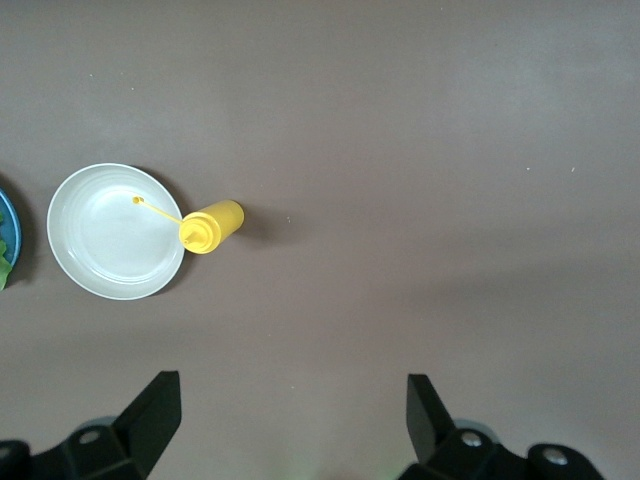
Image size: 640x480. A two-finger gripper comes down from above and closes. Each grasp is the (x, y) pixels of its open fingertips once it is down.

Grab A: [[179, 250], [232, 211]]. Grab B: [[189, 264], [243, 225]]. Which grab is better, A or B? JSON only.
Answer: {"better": "A", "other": "slips"}

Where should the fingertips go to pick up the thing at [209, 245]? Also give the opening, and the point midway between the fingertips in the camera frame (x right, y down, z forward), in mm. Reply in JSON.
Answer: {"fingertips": [[190, 203], [221, 255]], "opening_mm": 68, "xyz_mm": [-135, -14, 447]}

